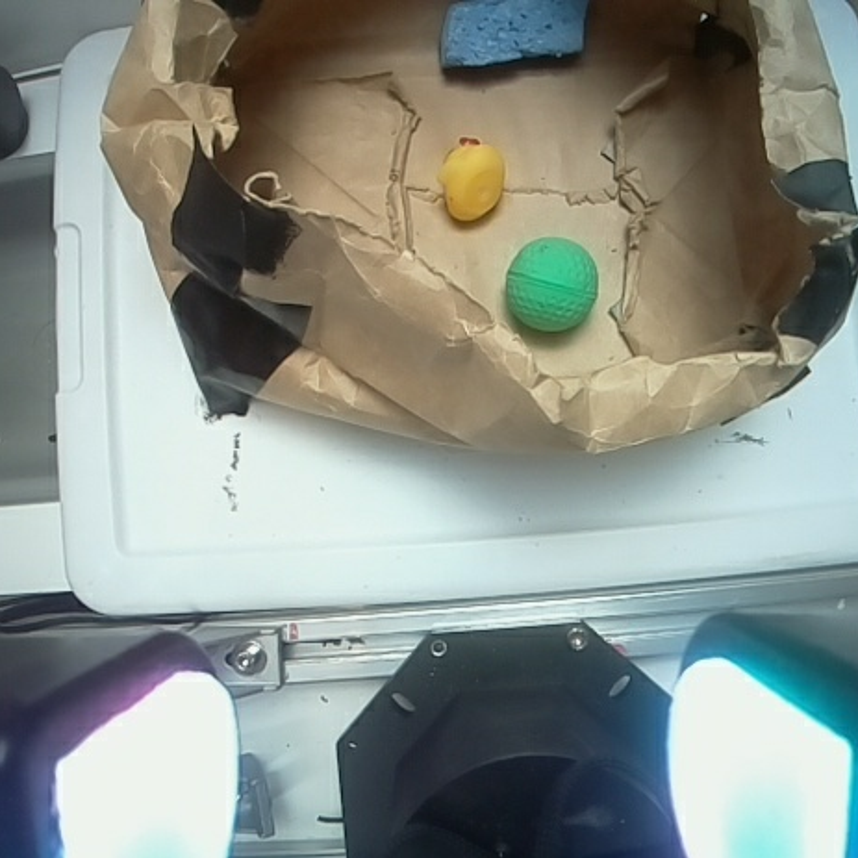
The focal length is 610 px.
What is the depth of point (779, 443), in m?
0.285
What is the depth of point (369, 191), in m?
0.290
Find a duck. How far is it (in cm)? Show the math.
Pixel: (473, 182)
Opposite edges: (458, 220), (484, 143)
Size in pixels = √((484 − 458)² + (220 − 143)²) = 81 px
Actual size ≈ 3.6 cm
Depth = focal length × actual size ÷ size in pixels = 610 × 3.6 ÷ 81 = 27.1 cm
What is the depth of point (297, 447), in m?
0.284
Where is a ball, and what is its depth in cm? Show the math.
Pixel: (551, 282)
Opposite edges: (552, 238), (552, 334)
Size in pixels = 334 − 238 = 96 px
Actual size ≈ 4.2 cm
Depth = focal length × actual size ÷ size in pixels = 610 × 4.2 ÷ 96 = 26.7 cm
